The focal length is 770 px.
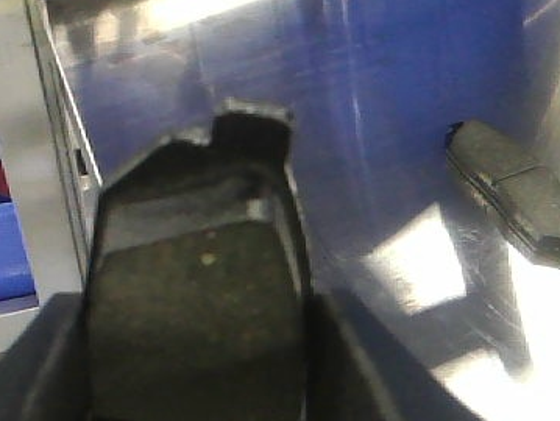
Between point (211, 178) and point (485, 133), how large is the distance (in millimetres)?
372

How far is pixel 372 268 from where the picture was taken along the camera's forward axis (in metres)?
0.406

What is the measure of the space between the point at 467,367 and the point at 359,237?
0.087 m

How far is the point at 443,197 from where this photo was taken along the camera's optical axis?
0.445m

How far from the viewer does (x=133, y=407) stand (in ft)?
0.380

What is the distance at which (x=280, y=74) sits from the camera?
1.709 feet

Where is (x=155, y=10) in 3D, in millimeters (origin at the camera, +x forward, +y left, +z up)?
(567, 94, 152)

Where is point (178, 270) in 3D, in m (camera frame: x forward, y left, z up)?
(0.113, 0.015, -0.009)

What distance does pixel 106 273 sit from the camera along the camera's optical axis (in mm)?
111

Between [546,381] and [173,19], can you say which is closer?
[546,381]

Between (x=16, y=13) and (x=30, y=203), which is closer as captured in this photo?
(x=16, y=13)

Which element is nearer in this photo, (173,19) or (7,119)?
(173,19)

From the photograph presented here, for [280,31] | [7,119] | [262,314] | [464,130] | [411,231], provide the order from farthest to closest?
[7,119], [280,31], [464,130], [411,231], [262,314]

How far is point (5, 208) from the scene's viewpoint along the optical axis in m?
0.802

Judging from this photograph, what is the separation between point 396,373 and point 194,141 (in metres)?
0.045

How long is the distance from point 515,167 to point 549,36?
0.165m

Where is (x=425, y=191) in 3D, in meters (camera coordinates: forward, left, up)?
(0.448, -0.082, 0.012)

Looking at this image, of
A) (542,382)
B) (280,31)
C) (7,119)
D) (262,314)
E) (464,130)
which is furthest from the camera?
(7,119)

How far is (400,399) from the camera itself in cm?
9.2

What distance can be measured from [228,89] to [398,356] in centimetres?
41.7

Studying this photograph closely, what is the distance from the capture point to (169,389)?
4.53 inches

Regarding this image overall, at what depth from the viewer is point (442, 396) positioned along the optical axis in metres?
0.096

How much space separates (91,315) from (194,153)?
3.0 centimetres
